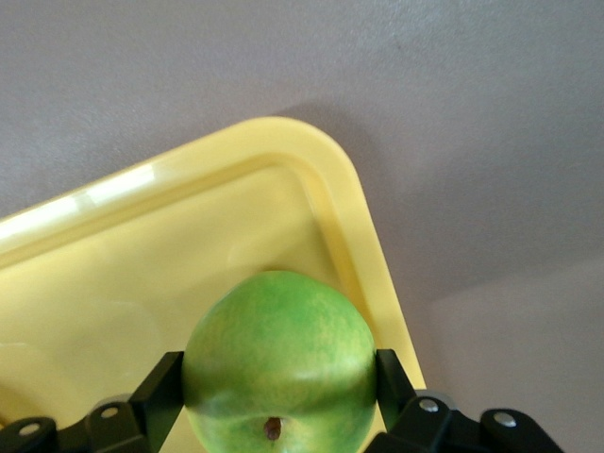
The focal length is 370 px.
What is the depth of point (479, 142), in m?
0.17
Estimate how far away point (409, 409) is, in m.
0.11
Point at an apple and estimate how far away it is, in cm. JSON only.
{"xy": [279, 359], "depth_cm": 12.5}
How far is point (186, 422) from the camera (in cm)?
22.7
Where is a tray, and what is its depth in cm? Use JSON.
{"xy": [114, 266], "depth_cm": 19.0}
